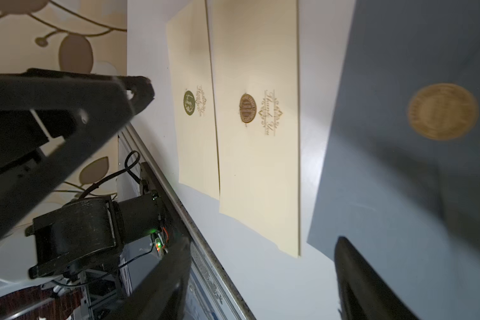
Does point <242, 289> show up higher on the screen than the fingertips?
No.
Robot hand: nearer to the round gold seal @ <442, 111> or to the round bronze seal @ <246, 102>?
The round gold seal — that one's closer.
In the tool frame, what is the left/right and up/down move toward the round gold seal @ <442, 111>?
Move the gripper 8.7 cm right and 4.9 cm up.
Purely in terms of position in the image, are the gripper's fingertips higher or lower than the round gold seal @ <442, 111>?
In the image, the gripper's fingertips appear lower than the round gold seal @ <442, 111>.
